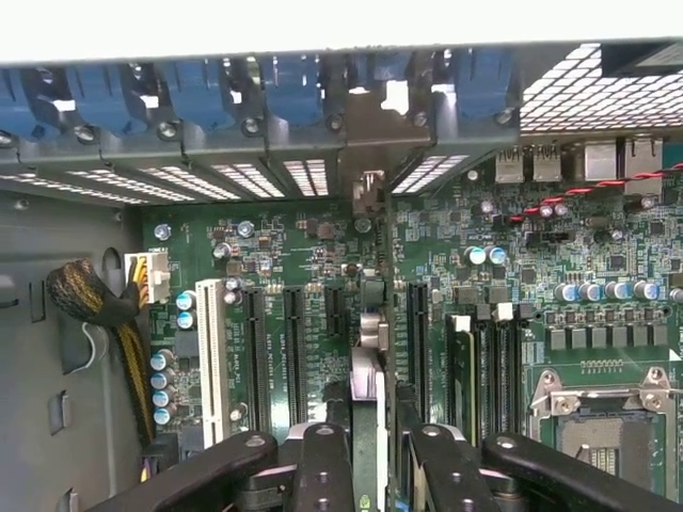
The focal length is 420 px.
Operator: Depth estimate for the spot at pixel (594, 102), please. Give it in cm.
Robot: 13.9 cm
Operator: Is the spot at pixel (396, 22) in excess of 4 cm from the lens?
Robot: yep
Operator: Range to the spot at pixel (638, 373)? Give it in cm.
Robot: 21.5 cm
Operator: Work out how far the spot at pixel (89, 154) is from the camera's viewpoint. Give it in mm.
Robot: 103 mm
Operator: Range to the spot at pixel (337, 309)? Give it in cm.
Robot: 20.8 cm
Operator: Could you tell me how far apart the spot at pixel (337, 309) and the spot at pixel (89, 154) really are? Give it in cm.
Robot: 13.2 cm
